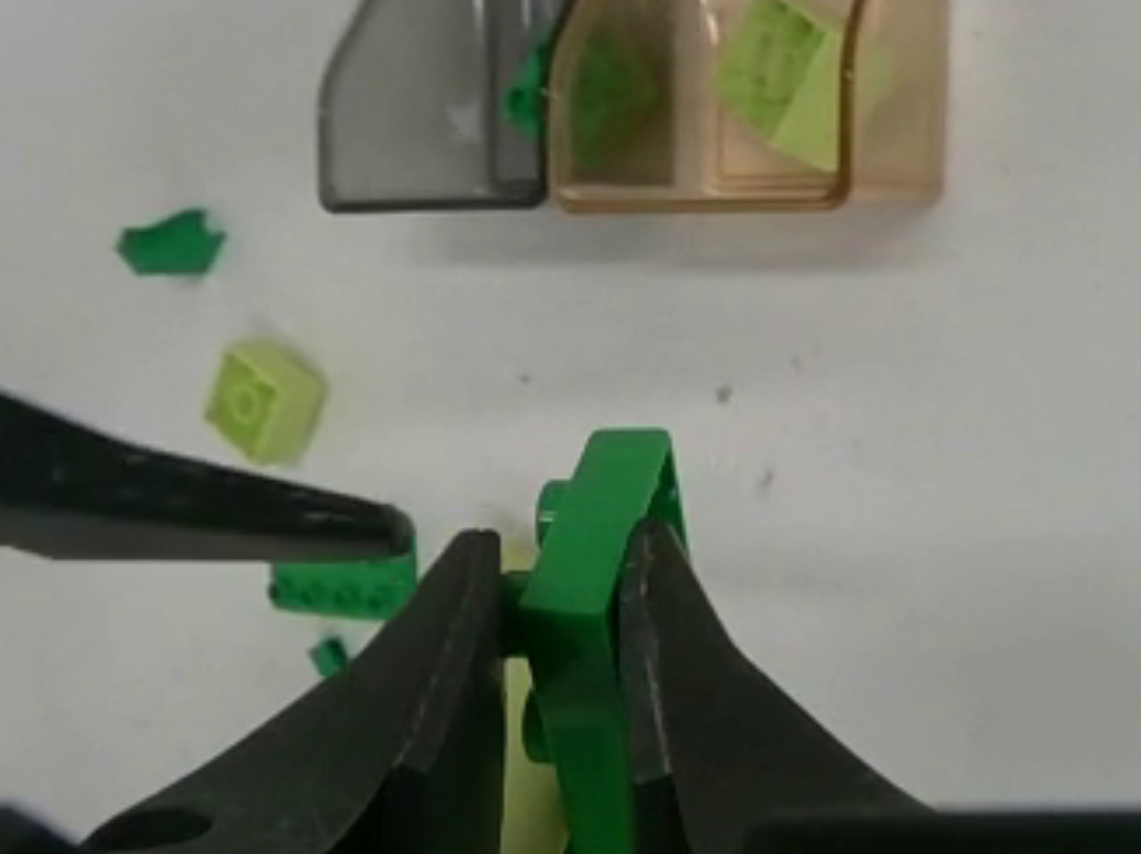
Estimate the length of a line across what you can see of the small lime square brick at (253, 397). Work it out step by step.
Physical size ≈ 3.8 cm
Edges: (214, 385), (317, 419)
Apparent size = √((317 − 214)² + (419 − 385)²) = 108 px
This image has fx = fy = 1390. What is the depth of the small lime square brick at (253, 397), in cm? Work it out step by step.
Depth = focal length × physical size ÷ apparent size = 1390 × 3.8 ÷ 108 = 48.9 cm
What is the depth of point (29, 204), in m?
0.571
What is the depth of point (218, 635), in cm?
52.1
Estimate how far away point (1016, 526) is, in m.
0.344
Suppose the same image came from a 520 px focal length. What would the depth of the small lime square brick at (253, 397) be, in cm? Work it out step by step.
Depth = focal length × physical size ÷ apparent size = 520 × 3.8 ÷ 108 = 18.3 cm
